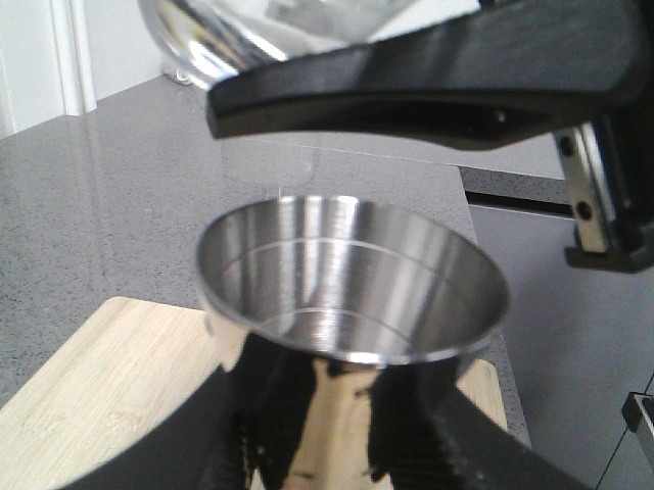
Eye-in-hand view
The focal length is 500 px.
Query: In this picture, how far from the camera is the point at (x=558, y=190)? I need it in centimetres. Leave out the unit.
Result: 76.7
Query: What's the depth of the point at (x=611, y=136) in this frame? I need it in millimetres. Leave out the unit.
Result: 106
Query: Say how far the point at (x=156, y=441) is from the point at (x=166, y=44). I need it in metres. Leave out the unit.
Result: 0.065
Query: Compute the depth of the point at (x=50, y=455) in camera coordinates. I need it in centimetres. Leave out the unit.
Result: 25.3
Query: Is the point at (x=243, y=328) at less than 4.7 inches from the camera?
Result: yes
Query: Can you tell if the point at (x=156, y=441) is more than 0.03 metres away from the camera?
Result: yes
